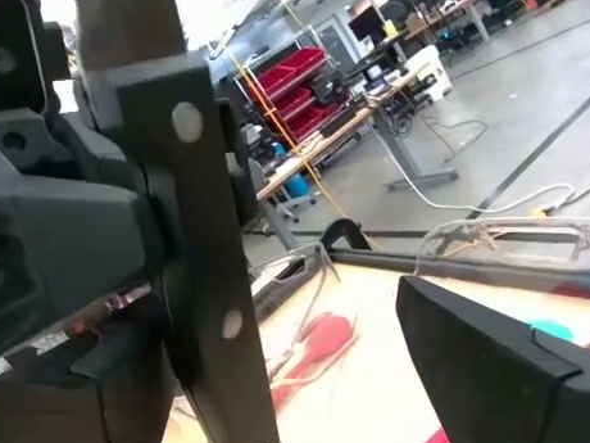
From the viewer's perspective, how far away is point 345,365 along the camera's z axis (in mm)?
487

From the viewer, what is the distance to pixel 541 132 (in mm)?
2670

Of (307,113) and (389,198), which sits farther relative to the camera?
(307,113)

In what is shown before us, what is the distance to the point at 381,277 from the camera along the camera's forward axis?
2.011 feet

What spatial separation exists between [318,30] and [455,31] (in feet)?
5.63

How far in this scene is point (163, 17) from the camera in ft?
0.20

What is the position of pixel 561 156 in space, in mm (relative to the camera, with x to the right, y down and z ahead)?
(1410, -349, 2329)

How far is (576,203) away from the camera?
192.3 cm

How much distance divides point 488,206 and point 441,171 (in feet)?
2.21

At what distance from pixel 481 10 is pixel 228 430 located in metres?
5.89

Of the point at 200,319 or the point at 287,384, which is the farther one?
the point at 287,384

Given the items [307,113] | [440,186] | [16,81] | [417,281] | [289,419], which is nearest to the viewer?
[417,281]

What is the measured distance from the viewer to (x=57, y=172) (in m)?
0.13

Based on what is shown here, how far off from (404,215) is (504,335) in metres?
2.83

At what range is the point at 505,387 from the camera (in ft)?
0.23

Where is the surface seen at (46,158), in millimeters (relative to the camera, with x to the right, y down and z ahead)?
(-83, -21, 130)

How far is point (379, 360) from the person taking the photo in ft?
1.52

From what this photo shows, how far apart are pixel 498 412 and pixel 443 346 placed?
0.056ft

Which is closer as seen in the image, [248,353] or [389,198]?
[248,353]

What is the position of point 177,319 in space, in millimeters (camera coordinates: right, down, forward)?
(-23, 19, 77)

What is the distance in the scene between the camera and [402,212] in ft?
9.40

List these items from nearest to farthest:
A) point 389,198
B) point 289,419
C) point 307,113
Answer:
point 289,419
point 389,198
point 307,113

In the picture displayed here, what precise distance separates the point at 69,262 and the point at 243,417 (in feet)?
0.16
